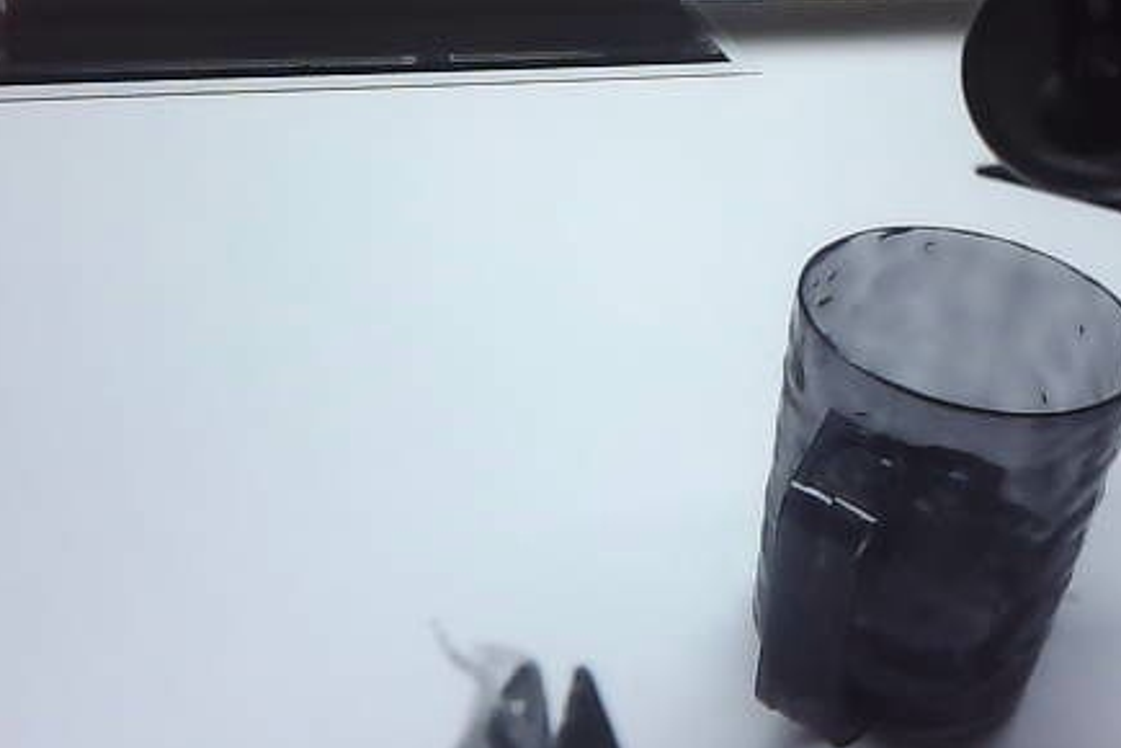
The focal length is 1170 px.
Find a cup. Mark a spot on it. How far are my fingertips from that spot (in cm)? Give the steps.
Where the fingertips would meet: pixel (546, 714), depth ≈ 9.5 cm
Cup: pixel (962, 372), depth ≈ 30.3 cm
Forward = object depth - fingertip depth = 30.3 - 9.5 = 20.8 cm
Right of the fingertips ≈ 8.7 cm
Down from the fingertips ≈ -0.5 cm
Total distance = √(forward² + right² + down²) = √(20.8² + 8.7² + (-0.5)²) = 22.6 cm
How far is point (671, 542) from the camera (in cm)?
32.3
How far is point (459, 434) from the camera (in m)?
0.36
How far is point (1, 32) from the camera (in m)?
0.60
